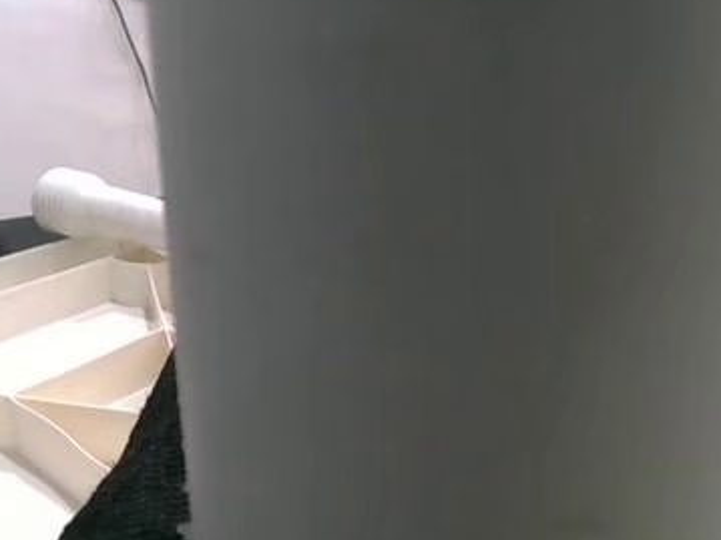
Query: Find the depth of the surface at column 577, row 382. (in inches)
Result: 1.9
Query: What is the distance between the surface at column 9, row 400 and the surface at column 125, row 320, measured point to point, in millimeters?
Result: 143
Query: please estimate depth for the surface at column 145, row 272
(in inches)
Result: 19.9
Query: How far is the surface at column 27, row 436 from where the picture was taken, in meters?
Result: 0.363
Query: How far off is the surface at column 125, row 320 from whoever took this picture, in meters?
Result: 0.511
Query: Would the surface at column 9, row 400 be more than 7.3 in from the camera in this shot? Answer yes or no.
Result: yes
